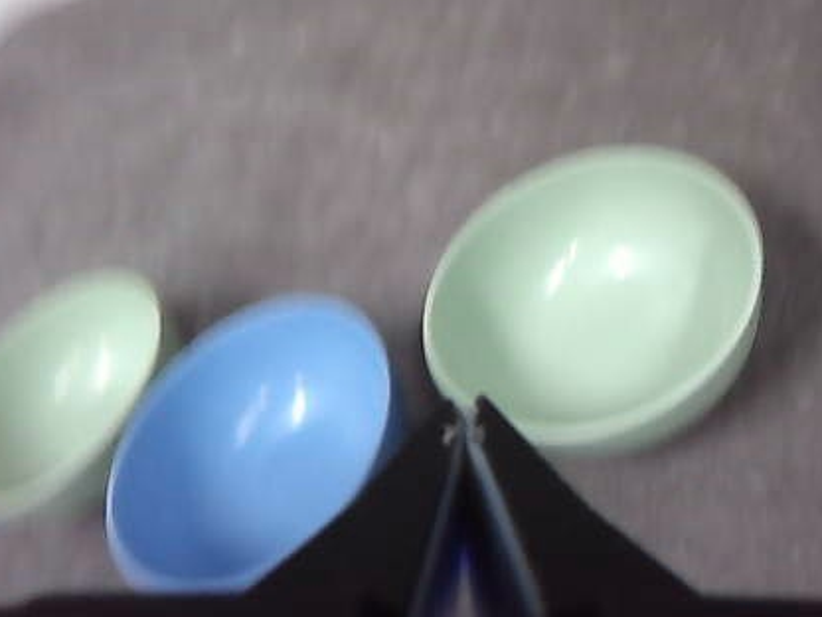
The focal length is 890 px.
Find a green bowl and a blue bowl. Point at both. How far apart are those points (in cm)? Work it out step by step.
Green bowl: at (597, 291), depth: about 40.0 cm
Blue bowl: at (267, 422), depth: about 43.4 cm
Gap in the image plane: about 16.9 cm
Depth gap = 43.4 - 40.0 = 3.4 cm
Total distance = sqrt(gap in the image plane^2 + depth gap^2) = sqrt(16.9^2 + 3.4^2) = 17.2 cm
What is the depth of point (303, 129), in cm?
60.0
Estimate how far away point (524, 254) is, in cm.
40.4
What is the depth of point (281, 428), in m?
0.433
